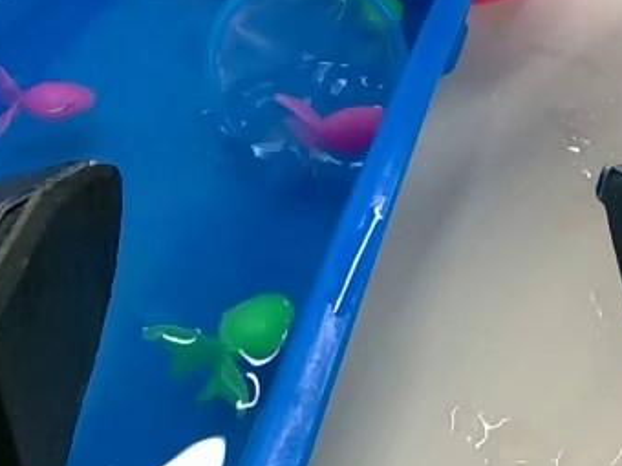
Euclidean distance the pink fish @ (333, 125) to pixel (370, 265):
10cm
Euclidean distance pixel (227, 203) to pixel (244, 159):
2cm
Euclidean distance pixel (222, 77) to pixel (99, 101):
5cm
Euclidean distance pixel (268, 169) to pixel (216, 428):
10cm
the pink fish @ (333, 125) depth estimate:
26cm
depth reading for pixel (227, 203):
25cm
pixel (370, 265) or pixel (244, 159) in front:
Pixel (370, 265)
